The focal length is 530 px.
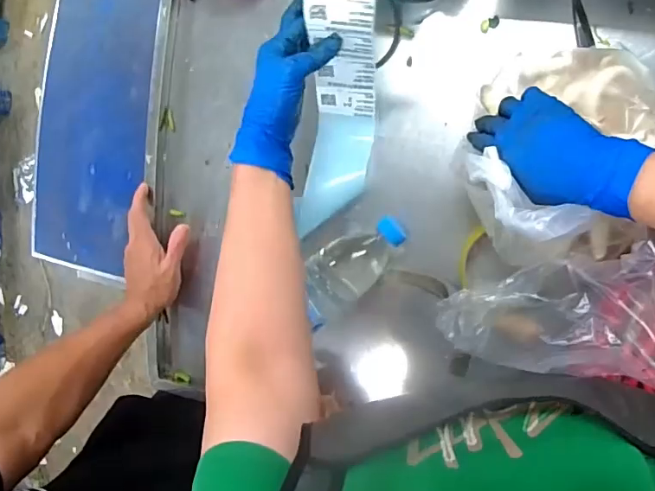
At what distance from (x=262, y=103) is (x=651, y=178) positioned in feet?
1.080

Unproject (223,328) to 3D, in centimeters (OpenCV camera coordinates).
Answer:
(-8.3, 6.8, 41.8)

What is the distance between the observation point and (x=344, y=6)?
427 mm

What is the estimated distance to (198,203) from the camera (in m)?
0.645

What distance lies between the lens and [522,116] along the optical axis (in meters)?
0.415

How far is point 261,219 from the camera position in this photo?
0.449m

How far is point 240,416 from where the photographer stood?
0.363 meters

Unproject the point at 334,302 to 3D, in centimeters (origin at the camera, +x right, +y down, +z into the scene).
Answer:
(0.7, 6.4, 59.9)

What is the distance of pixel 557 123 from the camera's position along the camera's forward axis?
394mm

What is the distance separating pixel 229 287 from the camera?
1.424 ft

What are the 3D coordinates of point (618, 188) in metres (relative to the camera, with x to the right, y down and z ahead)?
(0.205, -0.036, 0.336)

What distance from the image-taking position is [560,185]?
0.376 metres

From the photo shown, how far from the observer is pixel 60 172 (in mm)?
954
